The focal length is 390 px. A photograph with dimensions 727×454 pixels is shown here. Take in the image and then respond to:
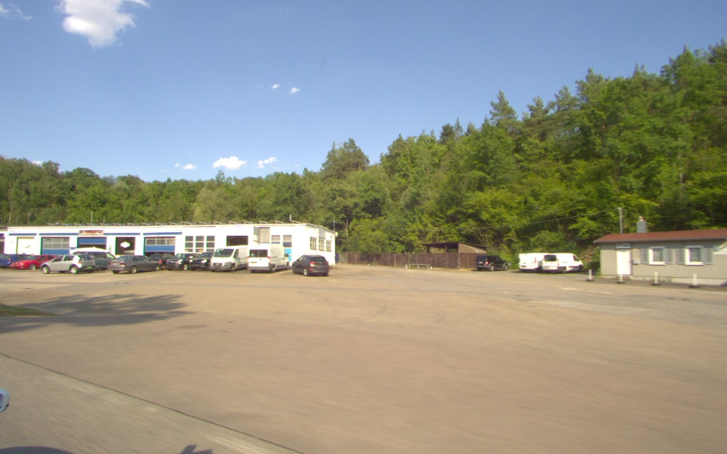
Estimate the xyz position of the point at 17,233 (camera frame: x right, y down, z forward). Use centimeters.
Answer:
(-3927, 69, 4410)

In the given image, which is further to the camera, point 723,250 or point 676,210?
point 676,210

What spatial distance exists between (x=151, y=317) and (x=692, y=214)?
45750 millimetres

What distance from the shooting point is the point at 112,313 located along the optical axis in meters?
11.1

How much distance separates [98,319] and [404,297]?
454 inches

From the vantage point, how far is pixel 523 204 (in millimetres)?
55294

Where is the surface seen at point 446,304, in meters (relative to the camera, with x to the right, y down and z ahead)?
(3.20, 2.91, 15.24)

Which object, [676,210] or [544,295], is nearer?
[544,295]

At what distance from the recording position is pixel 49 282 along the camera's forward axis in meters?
23.0

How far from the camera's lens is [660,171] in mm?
36950

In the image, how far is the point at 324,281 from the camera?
2604cm

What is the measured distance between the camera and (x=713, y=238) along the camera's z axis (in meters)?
27.4

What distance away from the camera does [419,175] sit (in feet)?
209

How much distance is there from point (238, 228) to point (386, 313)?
3025 cm

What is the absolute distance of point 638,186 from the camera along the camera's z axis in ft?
123

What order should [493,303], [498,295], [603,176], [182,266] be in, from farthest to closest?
1. [603,176]
2. [182,266]
3. [498,295]
4. [493,303]

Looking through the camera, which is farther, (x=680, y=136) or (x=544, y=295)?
(x=680, y=136)

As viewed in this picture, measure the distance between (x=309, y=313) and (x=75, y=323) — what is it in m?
6.06

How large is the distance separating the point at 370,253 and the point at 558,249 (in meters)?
26.2

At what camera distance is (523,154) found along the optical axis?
57.4 m

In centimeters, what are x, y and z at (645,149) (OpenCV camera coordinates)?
(2750, -725, 3896)

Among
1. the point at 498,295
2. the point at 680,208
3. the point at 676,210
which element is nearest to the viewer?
the point at 498,295

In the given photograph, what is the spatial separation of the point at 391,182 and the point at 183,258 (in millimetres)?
48732
